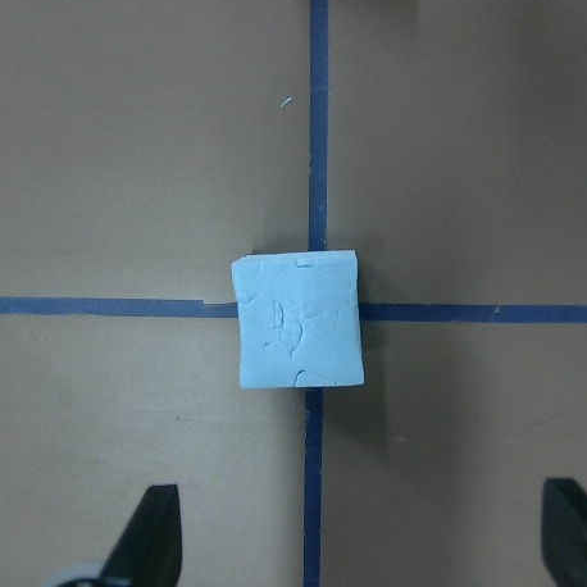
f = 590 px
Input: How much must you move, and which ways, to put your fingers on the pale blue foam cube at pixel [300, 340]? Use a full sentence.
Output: Getting the fingertips onto the pale blue foam cube at pixel [300, 340] requires moving 0.018 meters left, 0.017 meters up and 0.118 meters forward.
